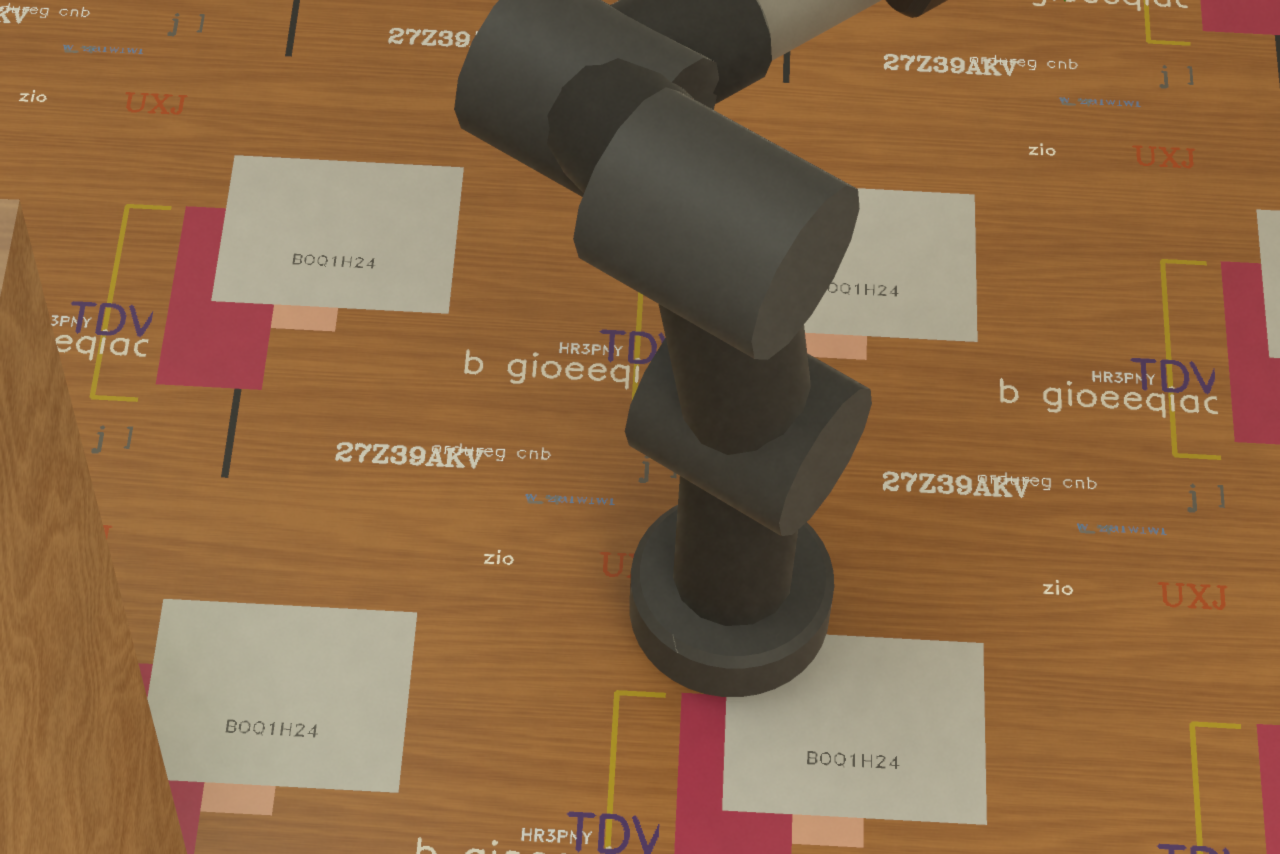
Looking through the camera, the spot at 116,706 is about 0.81m away.
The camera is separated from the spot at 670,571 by 1.28m.
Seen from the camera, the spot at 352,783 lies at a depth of 1.26m.
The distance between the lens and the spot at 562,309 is 1.40m.
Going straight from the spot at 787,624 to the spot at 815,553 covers 0.04m.
